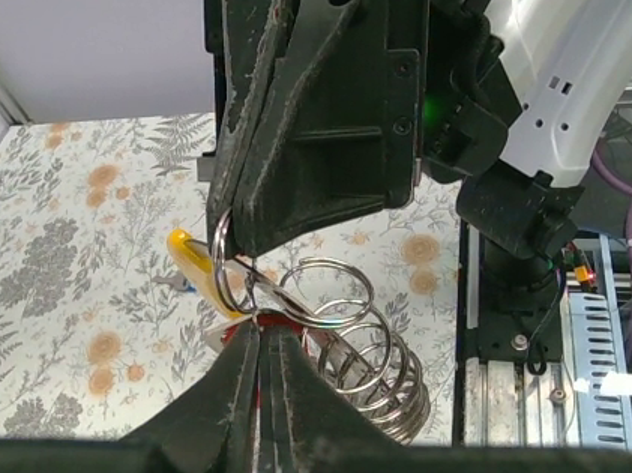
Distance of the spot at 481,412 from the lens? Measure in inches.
19.9 in.
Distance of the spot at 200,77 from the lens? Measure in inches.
33.6 in.
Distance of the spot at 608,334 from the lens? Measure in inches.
20.8 in.
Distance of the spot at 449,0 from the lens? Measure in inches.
10.4 in.
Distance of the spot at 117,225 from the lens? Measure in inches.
28.8 in.
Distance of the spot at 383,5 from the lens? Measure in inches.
6.9 in.
